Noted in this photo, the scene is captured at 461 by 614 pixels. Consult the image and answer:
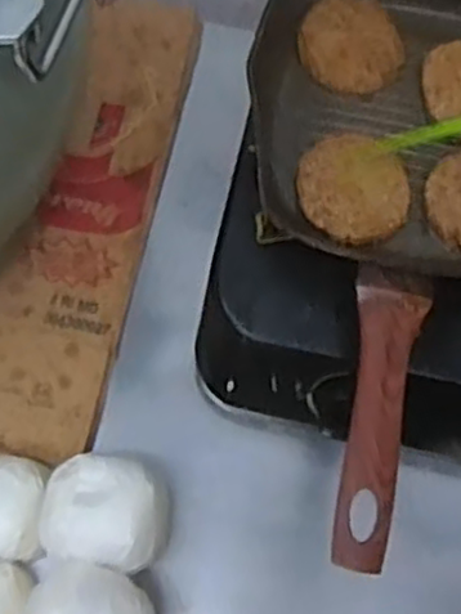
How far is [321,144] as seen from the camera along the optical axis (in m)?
0.596

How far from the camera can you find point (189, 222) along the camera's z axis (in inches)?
29.16

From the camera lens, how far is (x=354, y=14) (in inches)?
24.75

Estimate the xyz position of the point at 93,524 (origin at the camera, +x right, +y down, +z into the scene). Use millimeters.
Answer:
(-92, 146, 580)

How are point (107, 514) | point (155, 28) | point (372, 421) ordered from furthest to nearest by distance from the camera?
point (155, 28)
point (107, 514)
point (372, 421)

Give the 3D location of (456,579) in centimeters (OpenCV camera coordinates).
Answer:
(17.4, 21.0, 66.9)

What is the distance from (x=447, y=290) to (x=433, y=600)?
24.1 cm

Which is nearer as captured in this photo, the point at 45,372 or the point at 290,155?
the point at 290,155

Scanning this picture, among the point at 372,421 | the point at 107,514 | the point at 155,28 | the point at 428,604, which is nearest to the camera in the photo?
the point at 372,421

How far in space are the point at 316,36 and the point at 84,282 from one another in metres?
0.273

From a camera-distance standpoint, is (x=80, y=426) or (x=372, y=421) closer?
(x=372, y=421)

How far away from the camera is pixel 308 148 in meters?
0.601

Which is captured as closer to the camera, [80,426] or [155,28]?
[80,426]

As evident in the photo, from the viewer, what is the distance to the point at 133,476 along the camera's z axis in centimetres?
59.2

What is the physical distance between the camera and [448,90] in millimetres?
616

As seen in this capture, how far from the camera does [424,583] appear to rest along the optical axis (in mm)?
662

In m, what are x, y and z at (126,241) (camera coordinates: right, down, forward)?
(-0.089, -0.057, 0.737)

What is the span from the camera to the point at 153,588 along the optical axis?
26.06 inches

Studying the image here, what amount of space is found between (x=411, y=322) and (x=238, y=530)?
23.8 cm

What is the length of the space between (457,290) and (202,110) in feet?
0.969

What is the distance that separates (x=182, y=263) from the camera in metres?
0.730

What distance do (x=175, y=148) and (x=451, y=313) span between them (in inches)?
11.54

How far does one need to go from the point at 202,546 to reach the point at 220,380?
135 millimetres
